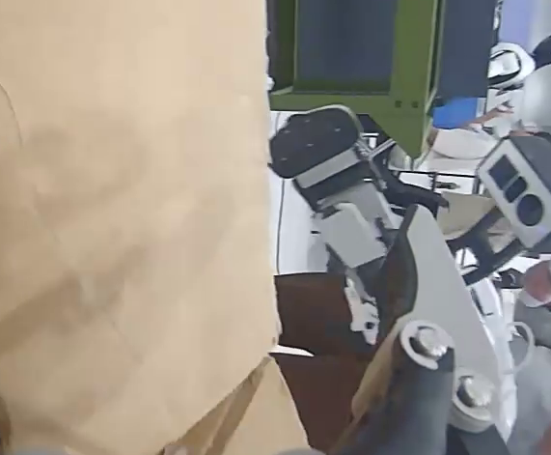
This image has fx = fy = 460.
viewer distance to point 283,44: 44 in
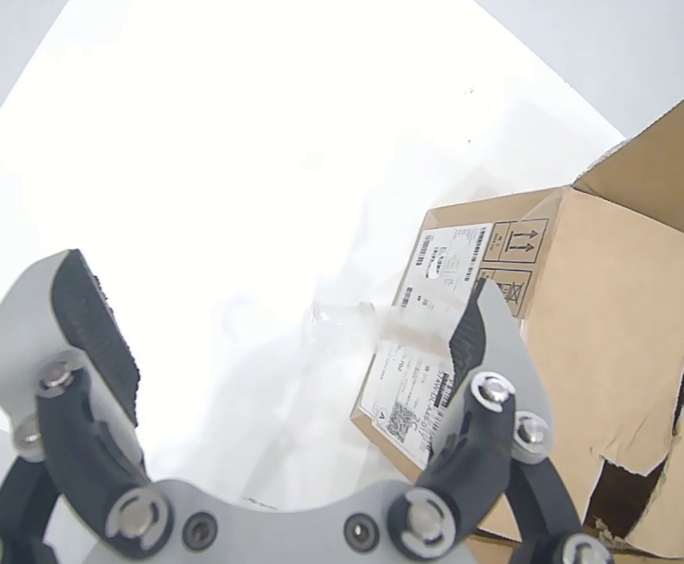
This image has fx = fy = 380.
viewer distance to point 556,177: 19 in
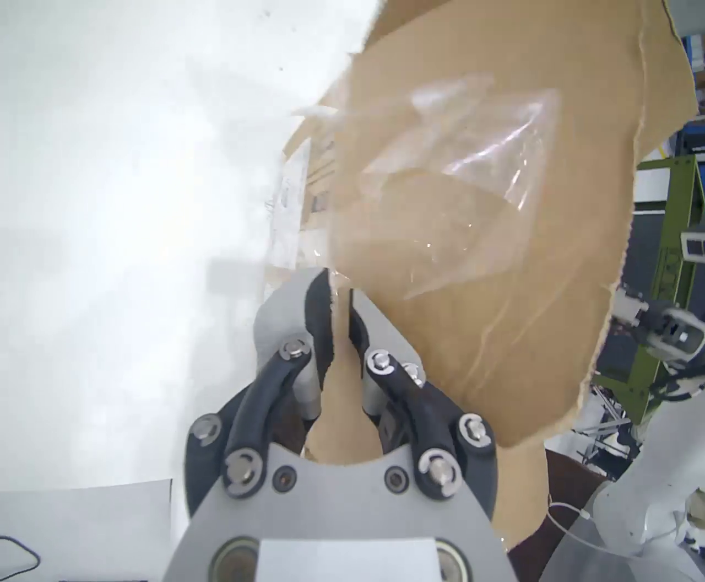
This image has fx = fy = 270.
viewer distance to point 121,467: 10 in
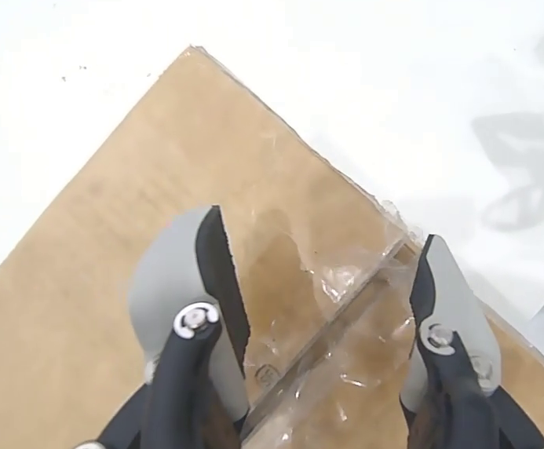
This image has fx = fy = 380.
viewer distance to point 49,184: 14 in
